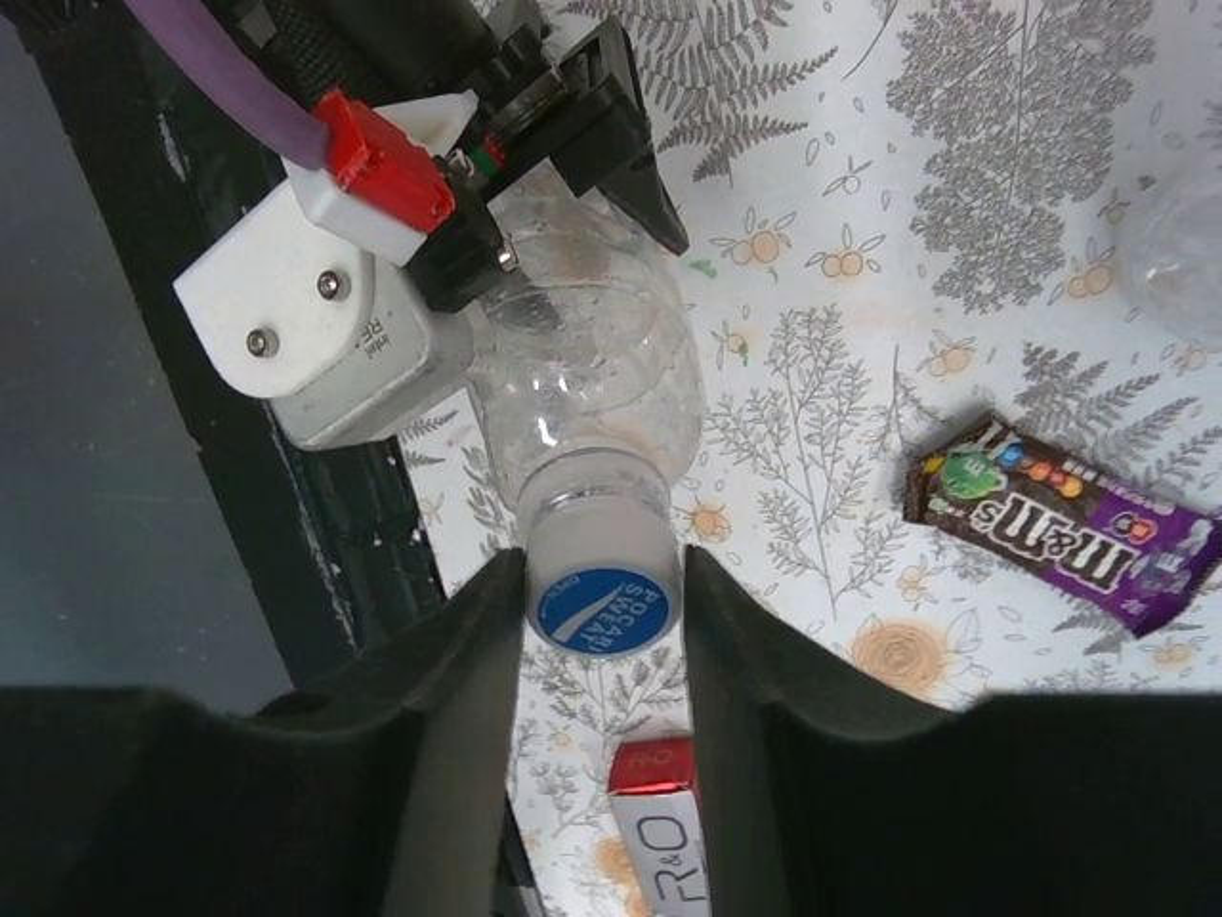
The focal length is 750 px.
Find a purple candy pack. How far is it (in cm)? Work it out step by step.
Location: (1121, 549)
Opposite edges: (1036, 574), (1090, 466)
Apparent size = √((1090 - 1036)² + (574 - 466)²) = 121 px
Actual size ≈ 5.1 cm
Depth = focal length · actual size / apparent size = 750 · 5.1 / 121 = 31.6 cm
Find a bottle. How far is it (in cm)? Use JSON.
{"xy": [583, 377], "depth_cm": 16.5}
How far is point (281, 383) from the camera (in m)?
0.14
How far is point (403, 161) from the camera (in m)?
0.11
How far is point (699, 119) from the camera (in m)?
0.31
